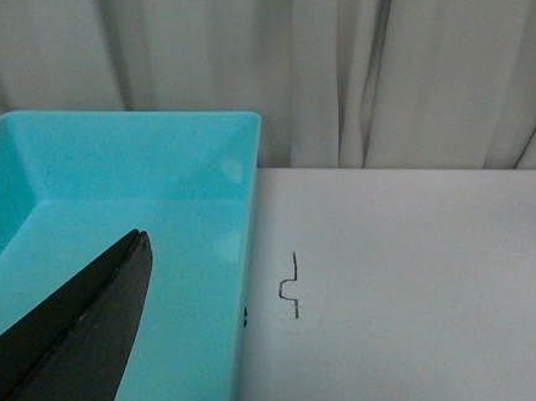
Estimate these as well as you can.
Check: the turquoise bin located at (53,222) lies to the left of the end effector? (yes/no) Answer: yes
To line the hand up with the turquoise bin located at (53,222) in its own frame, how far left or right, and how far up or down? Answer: 24.4 centimetres to the left, 24.4 centimetres down
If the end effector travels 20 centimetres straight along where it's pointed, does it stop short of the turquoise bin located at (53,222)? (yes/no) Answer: yes
